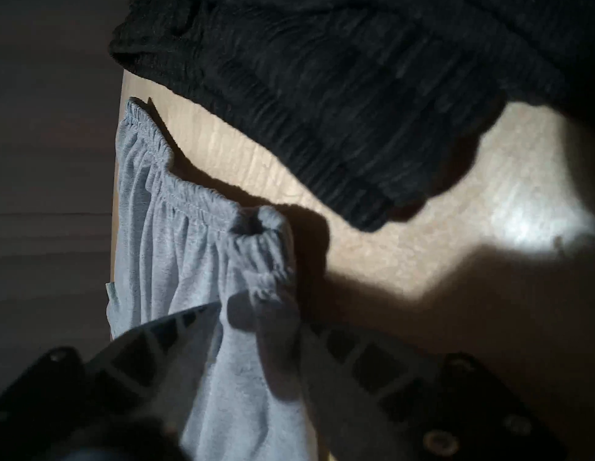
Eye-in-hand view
**Which is nearer in depth, the point at <9, 86> or the point at <105, 291>?
[A] the point at <105, 291> [B] the point at <9, 86>**
[B] the point at <9, 86>

**Is it the point at <191, 9> or the point at <412, 143> that's closer to the camera?
[A] the point at <191, 9> [B] the point at <412, 143>**
[B] the point at <412, 143>

**Report the point-to-point distance between the point at <449, 302> and the point at <191, 9>.
[A] 34.3cm [B] 16.2cm**
[B] 16.2cm

**What distance is the point at <478, 29> from the camera at?
[A] 2.1cm [B] 4.2cm**
[B] 4.2cm

**Straight-line distance, the point at <548, 180> to the point at <412, 143>?
[A] 3.0cm [B] 5.7cm**
[A] 3.0cm

**From the camera, how far is the point at <449, 302>?
[A] 7.2cm [B] 4.0cm**
[A] 7.2cm

**depth from camera for the point at <548, 180>
[A] 5.6cm [B] 12.0cm [C] 2.6cm [D] 25.9cm**
[A] 5.6cm

